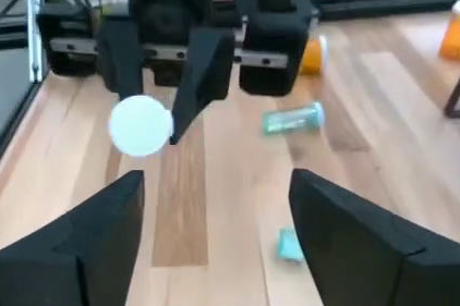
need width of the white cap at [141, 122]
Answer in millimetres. The white cap at [141, 122] measures 26 mm across.
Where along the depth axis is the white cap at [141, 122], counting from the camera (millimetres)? Relative to the camera, the white cap at [141, 122] sits at a depth of 151 mm.
